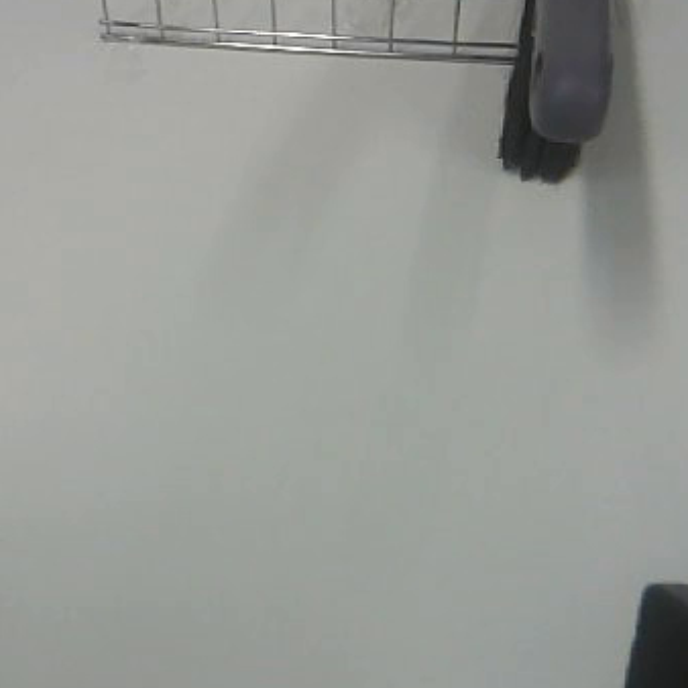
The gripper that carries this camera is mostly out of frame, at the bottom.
In the pointing direction, the distance still to close between the jaws and the brush near (558, 53) is 10.9 in.
In the wrist camera view, aligning the jaws with the brush near (558, 53) takes a move of 4.0 in right and 2.2 in up.
